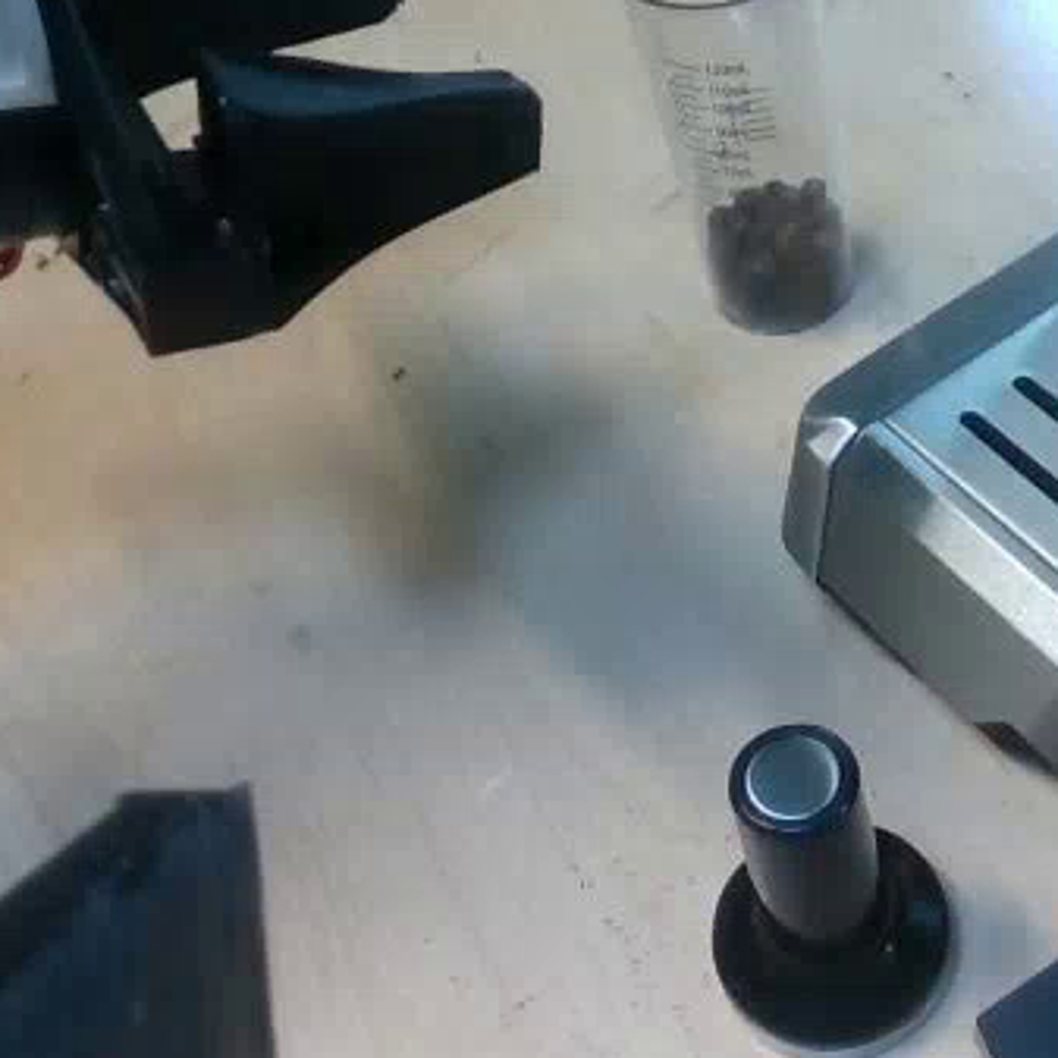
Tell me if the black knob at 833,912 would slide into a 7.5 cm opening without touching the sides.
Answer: yep
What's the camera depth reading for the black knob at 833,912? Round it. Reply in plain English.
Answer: The estimated depth of the black knob at 833,912 from the camera is 38 cm.
